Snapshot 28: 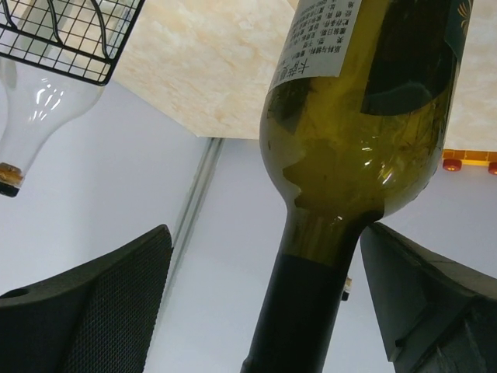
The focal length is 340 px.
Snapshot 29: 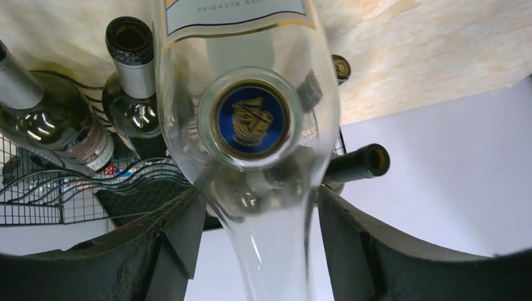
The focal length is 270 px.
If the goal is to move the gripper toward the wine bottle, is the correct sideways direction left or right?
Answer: left
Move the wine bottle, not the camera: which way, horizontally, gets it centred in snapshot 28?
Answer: left
